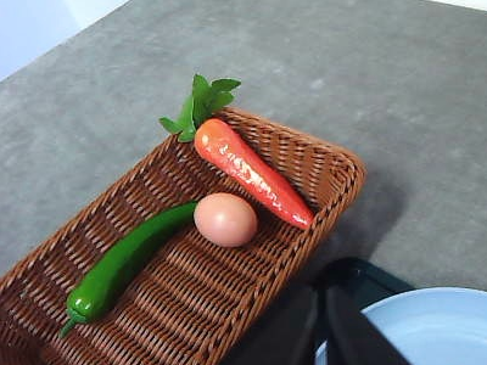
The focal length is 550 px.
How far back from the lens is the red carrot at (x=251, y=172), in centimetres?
47 cm
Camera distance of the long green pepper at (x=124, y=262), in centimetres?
44 cm
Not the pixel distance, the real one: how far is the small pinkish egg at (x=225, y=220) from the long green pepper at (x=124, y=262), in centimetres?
9 cm
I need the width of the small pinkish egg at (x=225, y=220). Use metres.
0.05 m
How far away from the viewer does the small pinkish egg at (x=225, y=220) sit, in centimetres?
44 cm
